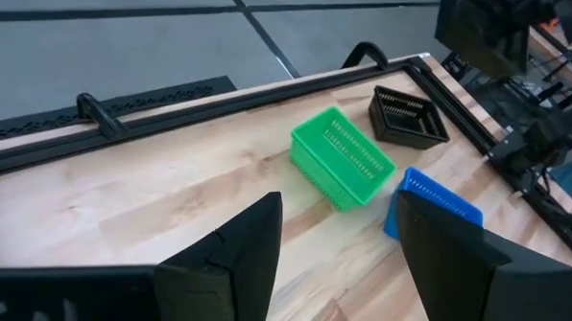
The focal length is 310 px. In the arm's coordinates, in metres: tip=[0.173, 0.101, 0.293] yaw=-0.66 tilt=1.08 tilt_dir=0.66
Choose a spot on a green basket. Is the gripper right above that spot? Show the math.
Green basket: pixel (342, 161)
Where the gripper would land: below the image
Error right in the image ≈ 0.183 m
Error up in the image ≈ 0.279 m
Image right, in the arm's axes = (cos(yaw), sin(yaw)) = (cos(-0.66), sin(-0.66)) = (0.790, -0.613)
Image up, in the arm's axes = (-sin(yaw), cos(yaw)) = (0.613, 0.790)
Move = error right * image right + error up * image up = 0.183 * (0.790, -0.613) + 0.279 * (0.613, 0.790) = (0.316, 0.108) m
Target = tip + move = (0.173, 0.101) + (0.316, 0.108) = (0.489, 0.209) m
Length of the move = sqrt(0.316^2 + 0.108^2) = 0.334 m
Lined up (within 0.02 m)? 0.334 >= 0.02, so no
